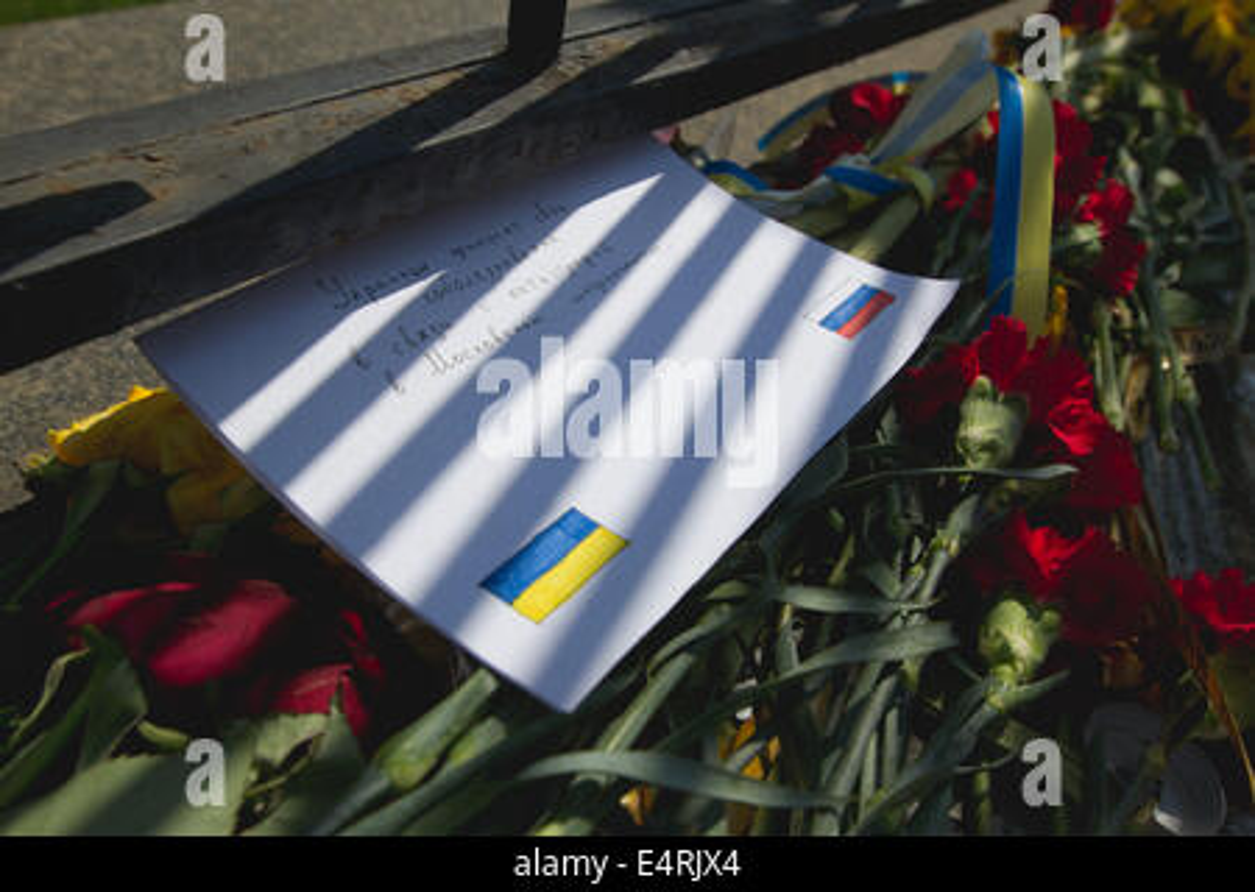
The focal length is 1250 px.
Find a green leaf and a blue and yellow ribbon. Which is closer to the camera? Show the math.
Green leaf: pixel (679, 779), depth ≈ 33.5 cm
Blue and yellow ribbon: pixel (932, 129), depth ≈ 56.4 cm
Comparison: 33.5 < 56.4
Closer to the camera: green leaf
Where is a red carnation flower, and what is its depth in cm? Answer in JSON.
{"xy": [1047, 408], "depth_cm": 44.3}
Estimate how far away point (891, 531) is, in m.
0.416
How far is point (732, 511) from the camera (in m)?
0.394
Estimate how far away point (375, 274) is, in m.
0.442
